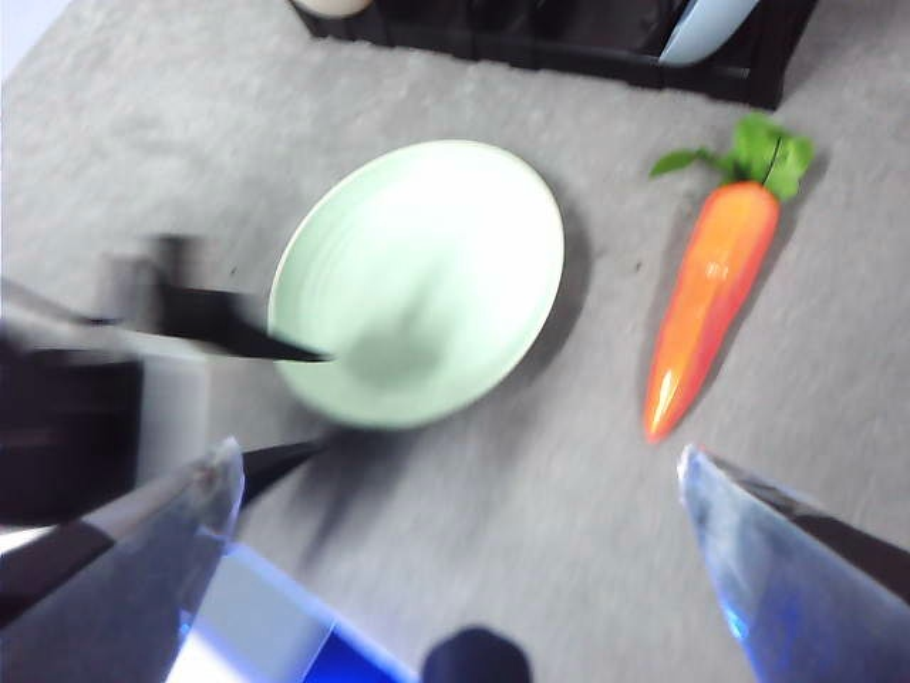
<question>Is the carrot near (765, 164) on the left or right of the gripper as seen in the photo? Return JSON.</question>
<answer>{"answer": "right"}</answer>
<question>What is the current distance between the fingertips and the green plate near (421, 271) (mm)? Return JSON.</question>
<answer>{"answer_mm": 305}</answer>
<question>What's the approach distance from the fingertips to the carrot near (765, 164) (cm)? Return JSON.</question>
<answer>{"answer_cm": 24.4}</answer>
